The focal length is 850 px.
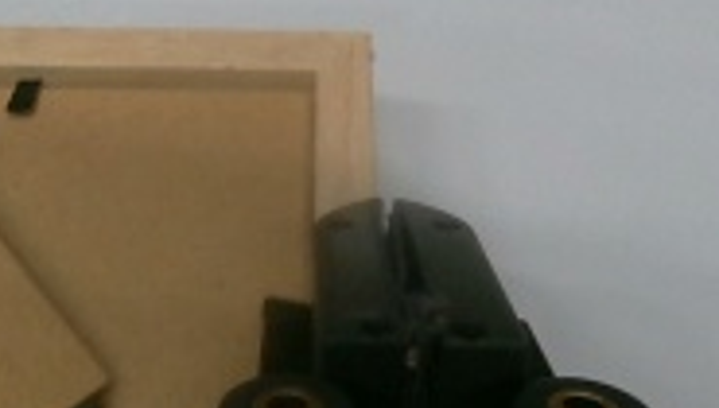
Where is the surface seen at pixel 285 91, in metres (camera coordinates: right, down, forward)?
(-0.012, -0.018, 0.140)

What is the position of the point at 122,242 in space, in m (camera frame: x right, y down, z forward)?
(-0.035, 0.006, 0.123)

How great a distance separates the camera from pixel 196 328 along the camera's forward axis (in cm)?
11.6

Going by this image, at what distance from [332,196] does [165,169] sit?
0.03m

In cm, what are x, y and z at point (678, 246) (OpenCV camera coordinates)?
(5.8, 0.8, 16.0)

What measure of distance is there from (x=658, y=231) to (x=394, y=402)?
0.10 metres

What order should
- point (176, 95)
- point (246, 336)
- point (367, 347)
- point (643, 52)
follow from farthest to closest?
1. point (643, 52)
2. point (176, 95)
3. point (246, 336)
4. point (367, 347)

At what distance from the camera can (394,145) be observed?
0.17 meters

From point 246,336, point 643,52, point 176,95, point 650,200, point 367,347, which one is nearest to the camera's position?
point 367,347

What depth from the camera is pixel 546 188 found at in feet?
0.54

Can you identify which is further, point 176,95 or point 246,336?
point 176,95

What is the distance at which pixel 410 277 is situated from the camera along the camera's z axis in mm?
88

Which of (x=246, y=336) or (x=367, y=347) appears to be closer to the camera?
(x=367, y=347)

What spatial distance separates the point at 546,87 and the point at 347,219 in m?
0.09

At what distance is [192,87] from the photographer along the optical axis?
0.14 metres

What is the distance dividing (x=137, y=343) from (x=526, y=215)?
7.9 centimetres

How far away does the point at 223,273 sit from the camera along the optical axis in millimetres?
121

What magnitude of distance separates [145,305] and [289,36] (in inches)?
2.06

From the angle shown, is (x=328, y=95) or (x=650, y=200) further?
(x=650, y=200)

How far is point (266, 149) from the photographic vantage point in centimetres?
13.4

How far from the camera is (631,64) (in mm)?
184

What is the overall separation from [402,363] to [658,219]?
101 millimetres

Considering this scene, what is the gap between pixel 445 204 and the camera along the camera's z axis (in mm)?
161
